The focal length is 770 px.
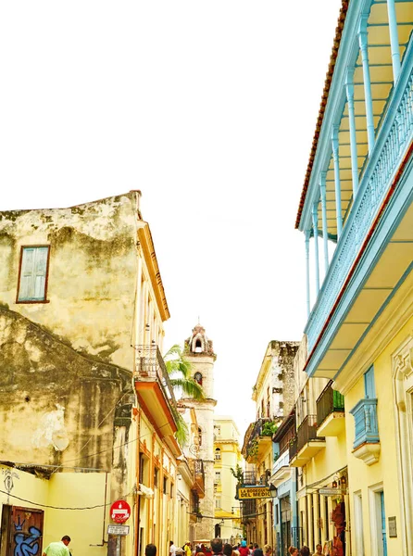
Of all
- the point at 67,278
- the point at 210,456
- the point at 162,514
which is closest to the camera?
the point at 67,278

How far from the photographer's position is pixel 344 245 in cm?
1002

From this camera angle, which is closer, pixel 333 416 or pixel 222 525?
pixel 333 416

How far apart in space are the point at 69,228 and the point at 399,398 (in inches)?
459

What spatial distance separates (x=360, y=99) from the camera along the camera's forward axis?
37.7ft

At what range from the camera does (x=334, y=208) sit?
14.8m

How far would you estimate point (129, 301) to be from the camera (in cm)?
1867

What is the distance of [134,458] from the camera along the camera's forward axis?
58.5 feet

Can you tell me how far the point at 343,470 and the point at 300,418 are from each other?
798cm

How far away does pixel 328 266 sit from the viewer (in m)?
11.9

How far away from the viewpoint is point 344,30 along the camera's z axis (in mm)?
9883

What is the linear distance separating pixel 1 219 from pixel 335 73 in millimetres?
11333

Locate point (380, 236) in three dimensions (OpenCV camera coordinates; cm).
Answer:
(176, -42, 776)

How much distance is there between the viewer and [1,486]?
13.7 metres

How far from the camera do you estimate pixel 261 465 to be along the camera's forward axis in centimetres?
4153

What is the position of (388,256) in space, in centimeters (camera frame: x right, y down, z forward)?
(191, -23, 802)

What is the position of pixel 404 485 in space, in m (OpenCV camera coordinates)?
(2.42, 2.53, 9.36)

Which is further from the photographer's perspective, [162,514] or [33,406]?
[162,514]

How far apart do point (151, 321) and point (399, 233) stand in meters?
16.3

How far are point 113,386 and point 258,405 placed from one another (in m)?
28.6

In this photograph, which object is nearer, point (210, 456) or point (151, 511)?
point (151, 511)

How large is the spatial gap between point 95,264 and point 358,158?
7895mm

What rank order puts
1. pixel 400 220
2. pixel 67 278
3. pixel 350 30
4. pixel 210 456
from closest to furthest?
pixel 400 220, pixel 350 30, pixel 67 278, pixel 210 456
